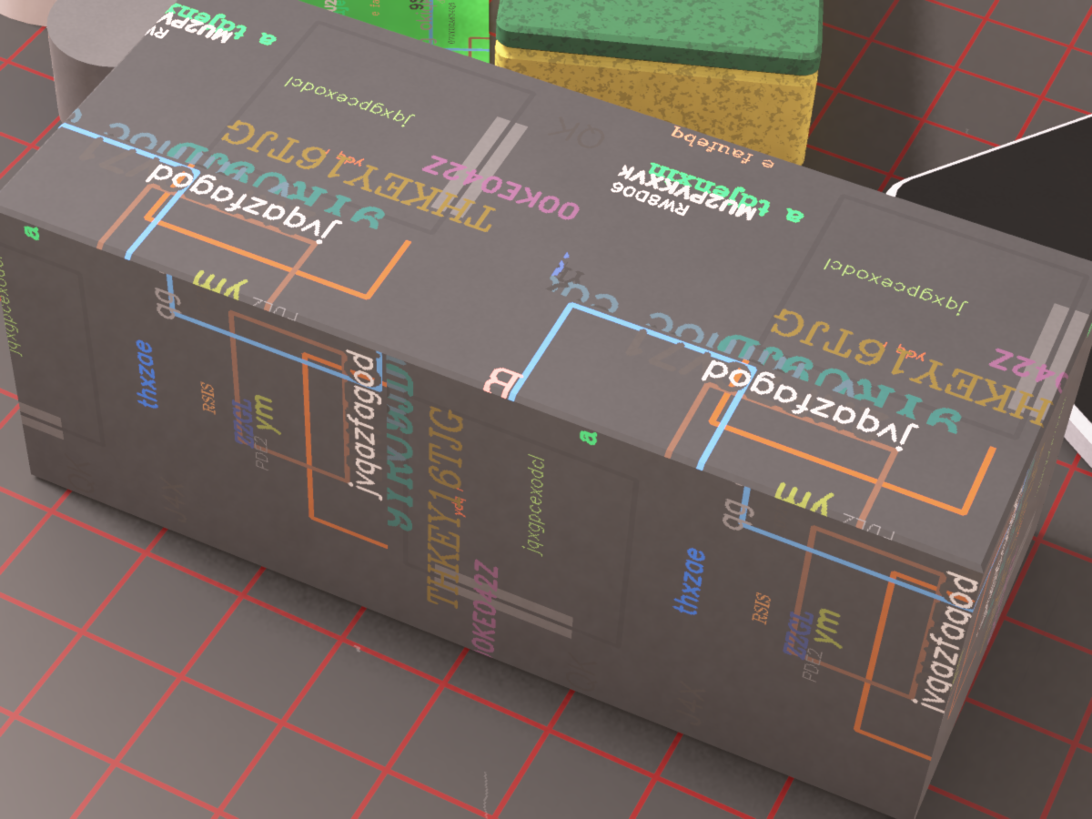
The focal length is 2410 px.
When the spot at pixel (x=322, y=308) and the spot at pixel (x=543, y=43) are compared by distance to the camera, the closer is the spot at pixel (x=322, y=308).
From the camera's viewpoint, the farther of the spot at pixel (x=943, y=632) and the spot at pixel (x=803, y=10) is the spot at pixel (x=803, y=10).
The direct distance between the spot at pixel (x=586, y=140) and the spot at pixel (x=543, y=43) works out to 8.5 cm.
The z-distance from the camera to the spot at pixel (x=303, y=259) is 39.2 cm.
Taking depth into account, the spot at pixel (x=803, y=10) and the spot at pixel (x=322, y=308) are 16.0 cm apart.
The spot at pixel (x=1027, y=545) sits 44.2 cm from the camera.
